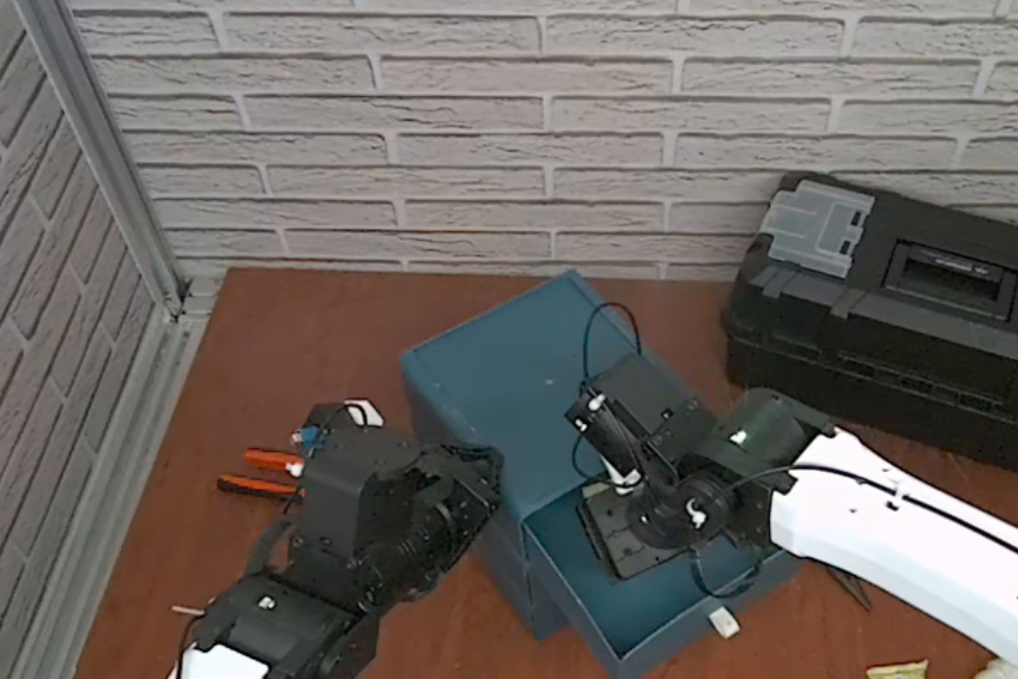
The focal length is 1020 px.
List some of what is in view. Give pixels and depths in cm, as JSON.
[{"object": "black plastic toolbox", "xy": [958, 328], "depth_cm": 97.0}]
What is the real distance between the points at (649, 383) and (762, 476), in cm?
11.1
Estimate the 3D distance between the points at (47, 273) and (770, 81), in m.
0.75
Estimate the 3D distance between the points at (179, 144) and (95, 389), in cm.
28.3
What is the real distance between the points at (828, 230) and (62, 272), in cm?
78.5
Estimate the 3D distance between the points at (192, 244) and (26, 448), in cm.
34.4
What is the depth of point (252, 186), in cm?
116.4
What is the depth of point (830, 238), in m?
1.04
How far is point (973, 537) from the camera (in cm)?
52.7
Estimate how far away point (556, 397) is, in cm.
85.0
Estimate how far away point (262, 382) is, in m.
1.14
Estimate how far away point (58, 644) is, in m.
0.98
